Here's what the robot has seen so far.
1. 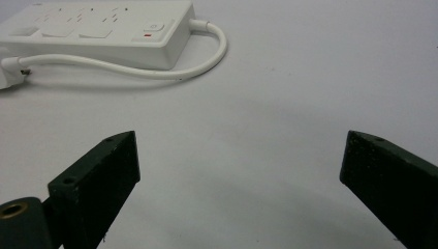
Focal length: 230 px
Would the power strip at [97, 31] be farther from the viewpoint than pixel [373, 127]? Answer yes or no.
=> yes
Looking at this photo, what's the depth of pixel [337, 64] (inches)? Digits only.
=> 7.3
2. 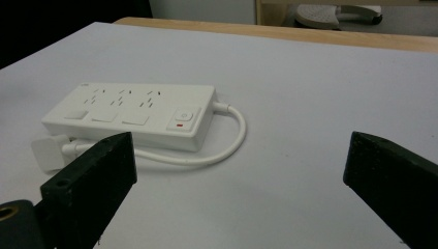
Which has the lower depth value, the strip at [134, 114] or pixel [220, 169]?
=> pixel [220, 169]
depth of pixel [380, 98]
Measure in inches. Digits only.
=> 10.1
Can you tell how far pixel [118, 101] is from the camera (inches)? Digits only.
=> 11.3
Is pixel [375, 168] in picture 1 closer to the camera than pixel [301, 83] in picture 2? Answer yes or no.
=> yes
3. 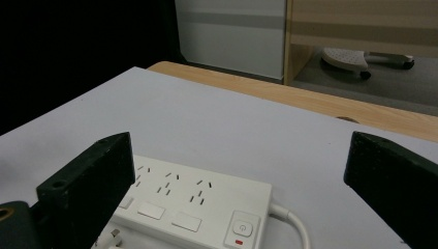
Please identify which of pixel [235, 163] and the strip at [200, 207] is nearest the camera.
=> strip at [200, 207]
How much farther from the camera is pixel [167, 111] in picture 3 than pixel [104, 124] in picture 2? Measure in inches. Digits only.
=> 7.3
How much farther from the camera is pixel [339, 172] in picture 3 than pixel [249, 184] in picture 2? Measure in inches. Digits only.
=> 3.2
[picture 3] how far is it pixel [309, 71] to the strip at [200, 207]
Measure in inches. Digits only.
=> 68.8
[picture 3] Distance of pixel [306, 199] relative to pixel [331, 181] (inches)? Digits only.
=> 1.7
